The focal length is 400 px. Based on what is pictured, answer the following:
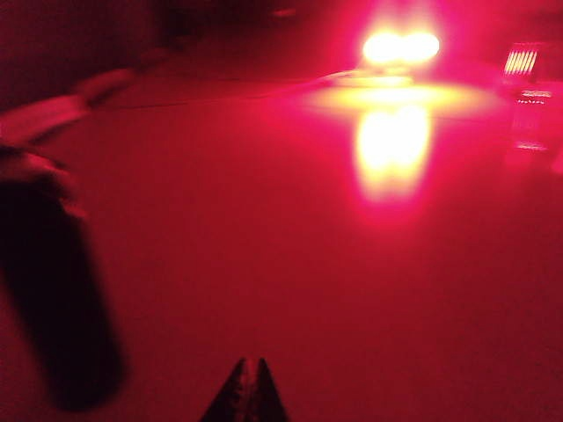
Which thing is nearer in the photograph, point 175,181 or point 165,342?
point 165,342

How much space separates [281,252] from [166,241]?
177 mm

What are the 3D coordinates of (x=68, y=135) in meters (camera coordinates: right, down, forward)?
(-0.610, -0.207, 1.123)

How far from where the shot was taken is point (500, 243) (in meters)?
0.542

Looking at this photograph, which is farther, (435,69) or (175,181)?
(435,69)

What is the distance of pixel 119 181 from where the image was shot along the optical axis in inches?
31.96

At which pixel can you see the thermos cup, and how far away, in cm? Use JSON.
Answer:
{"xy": [54, 299], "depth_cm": 30.8}

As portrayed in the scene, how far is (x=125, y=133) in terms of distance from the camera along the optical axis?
1.110 metres

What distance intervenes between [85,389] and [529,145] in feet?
2.997

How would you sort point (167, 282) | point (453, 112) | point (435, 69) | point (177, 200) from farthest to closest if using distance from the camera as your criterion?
point (435, 69), point (453, 112), point (177, 200), point (167, 282)

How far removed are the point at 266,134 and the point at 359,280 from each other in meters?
0.635

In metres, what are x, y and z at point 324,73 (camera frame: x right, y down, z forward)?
(0.161, -0.586, 1.722)

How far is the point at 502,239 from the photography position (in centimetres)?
55.0

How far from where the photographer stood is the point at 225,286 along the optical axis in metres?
0.490

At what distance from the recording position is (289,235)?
0.590 m

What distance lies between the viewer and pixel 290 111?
1227mm

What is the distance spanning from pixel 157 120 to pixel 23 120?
343 millimetres

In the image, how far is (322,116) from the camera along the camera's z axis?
116.0 centimetres
